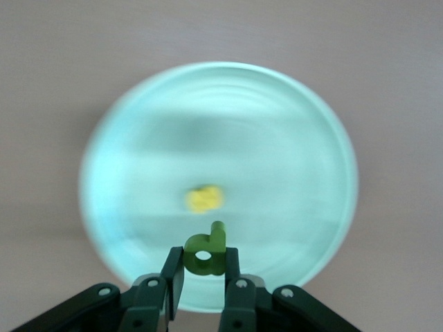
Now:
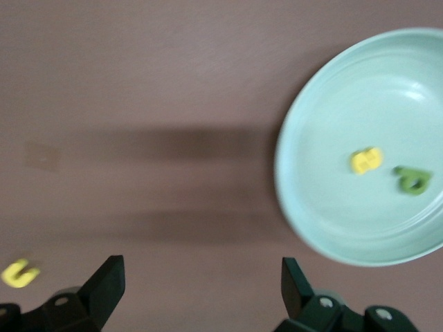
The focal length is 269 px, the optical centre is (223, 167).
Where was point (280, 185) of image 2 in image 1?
[92, 224]
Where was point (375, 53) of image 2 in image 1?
[203, 82]
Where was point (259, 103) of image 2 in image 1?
[82, 128]
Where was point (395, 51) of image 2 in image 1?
[226, 82]
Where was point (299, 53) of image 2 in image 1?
[123, 75]
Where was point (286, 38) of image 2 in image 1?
[107, 57]
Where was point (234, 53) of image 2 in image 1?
[47, 70]
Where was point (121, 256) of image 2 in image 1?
on the gripper
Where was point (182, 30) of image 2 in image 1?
out of view
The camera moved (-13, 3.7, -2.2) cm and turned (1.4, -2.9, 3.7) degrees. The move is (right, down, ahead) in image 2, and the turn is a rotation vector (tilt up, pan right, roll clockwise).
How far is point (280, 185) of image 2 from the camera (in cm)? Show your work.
In image 1: (92, 224)
Lens distortion: small
Corrected for the turn = (92, 224) rotated by (-1.4, 2.9, -3.7) degrees = (112, 237)
Parallax in x = 112 − 280 = -168 px
Pixels from centre = 112 − 223 = -111 px
Depth = (focal length × move right − pixels from centre × move ahead) ÷ parallax = (269 × (-13) − (-111) × (-2.2)) ÷ (-168) = (-3497 − 244.2) ÷ (-168) = -3741.2 ÷ (-168) = 22.3 cm
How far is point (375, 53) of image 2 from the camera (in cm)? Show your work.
In image 1: (203, 82)
Lens distortion: small
Corrected for the turn = (203, 82) rotated by (-1.4, 2.9, -3.7) degrees = (212, 90)
Parallax in x = 212 − 375 = -163 px
Pixels from centre = 212 − 223 = -11 px
Depth = (focal length × move right − pixels from centre × move ahead) ÷ parallax = (269 × (-13) − (-11) × (-2.2)) ÷ (-163) = (-3497 − 24.2) ÷ (-163) = -3521.2 ÷ (-163) = 21.6 cm
